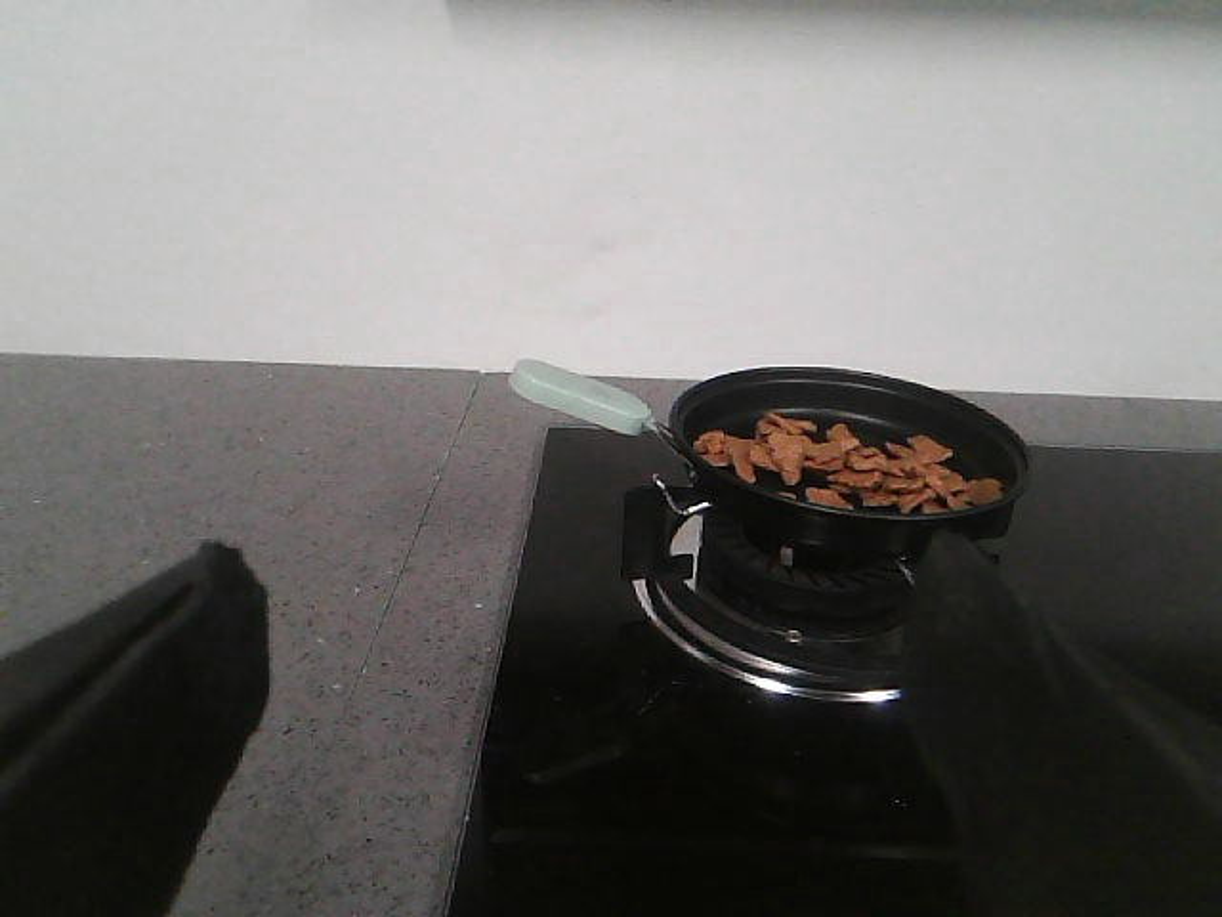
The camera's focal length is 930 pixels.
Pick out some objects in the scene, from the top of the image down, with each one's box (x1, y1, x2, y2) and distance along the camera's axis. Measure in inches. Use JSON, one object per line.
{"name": "black frying pan", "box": [510, 361, 1029, 556], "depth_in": 20.1}
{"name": "black gas stove", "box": [451, 428, 1222, 917], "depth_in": 15.4}
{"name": "brown food piece", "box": [907, 434, 953, 464], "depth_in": 19.0}
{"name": "brown food piece", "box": [768, 434, 808, 485], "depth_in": 17.4}
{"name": "brown food piece", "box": [726, 436, 756, 483], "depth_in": 18.1}
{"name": "brown food piece", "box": [829, 470, 882, 489], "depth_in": 16.7}
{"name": "brown food piece", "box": [966, 478, 1002, 506], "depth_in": 17.2}
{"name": "brown food piece", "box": [806, 487, 853, 510], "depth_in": 16.7}

